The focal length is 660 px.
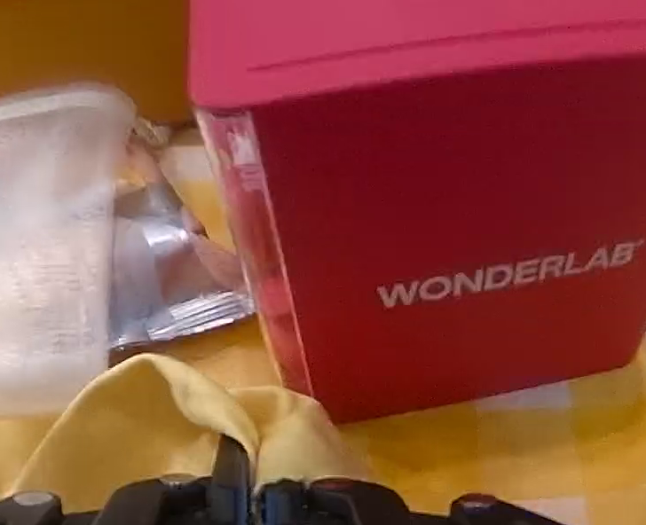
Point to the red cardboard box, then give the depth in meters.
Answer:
(453, 138), 0.125 meters

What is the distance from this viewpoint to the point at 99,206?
0.689 feet

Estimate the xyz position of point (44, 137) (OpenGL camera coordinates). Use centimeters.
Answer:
(-10.6, 5.0, -23.7)

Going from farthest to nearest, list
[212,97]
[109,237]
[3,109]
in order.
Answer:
[3,109] > [109,237] > [212,97]

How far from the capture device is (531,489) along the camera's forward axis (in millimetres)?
177

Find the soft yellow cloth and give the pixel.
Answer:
(180,405)

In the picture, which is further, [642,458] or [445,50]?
[642,458]

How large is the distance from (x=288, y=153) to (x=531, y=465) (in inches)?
4.74

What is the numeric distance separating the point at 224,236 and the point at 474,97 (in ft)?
0.50

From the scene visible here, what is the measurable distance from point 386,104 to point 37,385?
12.6 centimetres

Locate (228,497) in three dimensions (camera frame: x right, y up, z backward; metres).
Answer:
(-0.014, -0.035, -0.094)

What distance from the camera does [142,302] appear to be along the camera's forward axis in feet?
0.68

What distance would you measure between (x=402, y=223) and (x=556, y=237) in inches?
1.57

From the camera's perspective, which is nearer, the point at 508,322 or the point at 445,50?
the point at 445,50

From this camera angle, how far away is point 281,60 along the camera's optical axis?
0.398ft

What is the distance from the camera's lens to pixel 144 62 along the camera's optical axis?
27.3 cm

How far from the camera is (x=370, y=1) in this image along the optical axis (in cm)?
13.4

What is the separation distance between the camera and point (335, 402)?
18.9 cm

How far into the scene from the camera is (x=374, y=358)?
0.578ft
